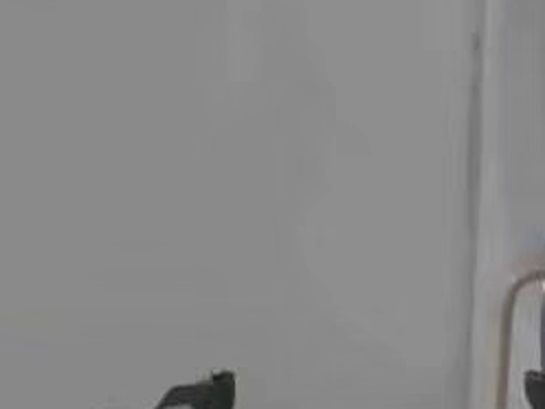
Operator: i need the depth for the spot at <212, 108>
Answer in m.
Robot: Looks like 0.618m.
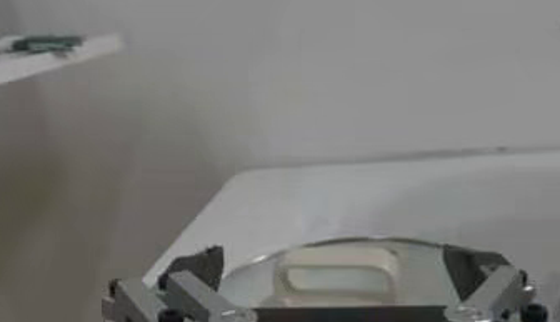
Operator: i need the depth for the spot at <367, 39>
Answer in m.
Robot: Looks like 0.671m.
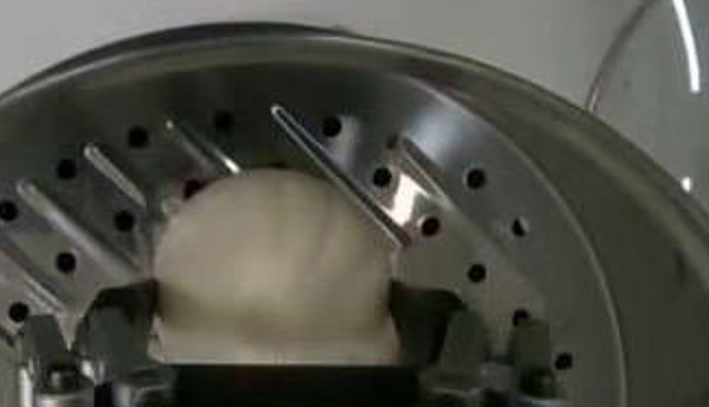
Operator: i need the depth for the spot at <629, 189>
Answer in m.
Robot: Looks like 0.196m.
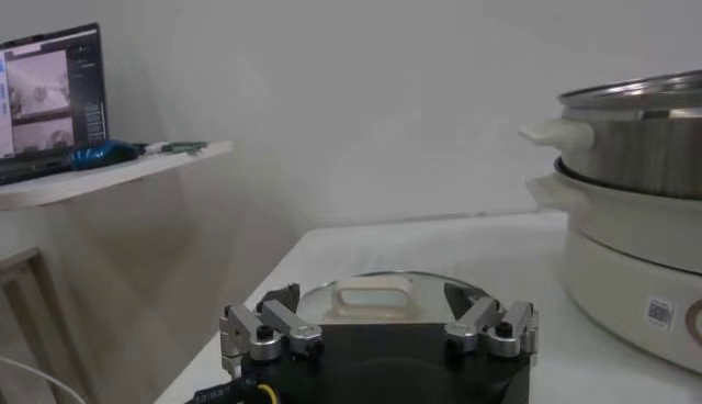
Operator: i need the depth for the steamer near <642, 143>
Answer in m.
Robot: Looks like 0.261m.
